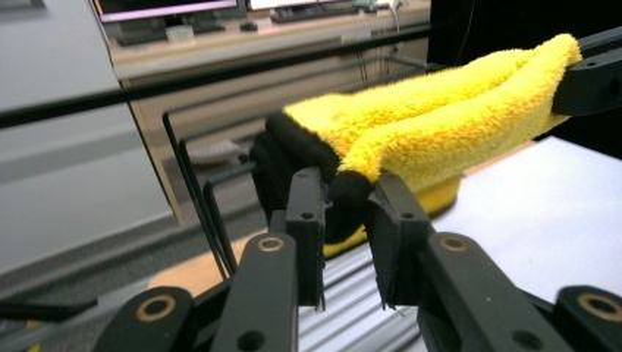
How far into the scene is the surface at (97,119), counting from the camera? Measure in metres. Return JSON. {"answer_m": 1.120}
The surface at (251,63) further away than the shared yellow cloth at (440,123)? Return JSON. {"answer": true}
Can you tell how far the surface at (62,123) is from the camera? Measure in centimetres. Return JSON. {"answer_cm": 107.4}
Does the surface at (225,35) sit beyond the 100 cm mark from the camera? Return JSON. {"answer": true}
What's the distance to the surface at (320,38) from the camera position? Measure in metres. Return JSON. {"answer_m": 1.416}
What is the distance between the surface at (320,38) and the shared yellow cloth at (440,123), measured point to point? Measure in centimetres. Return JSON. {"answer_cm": 142.7}
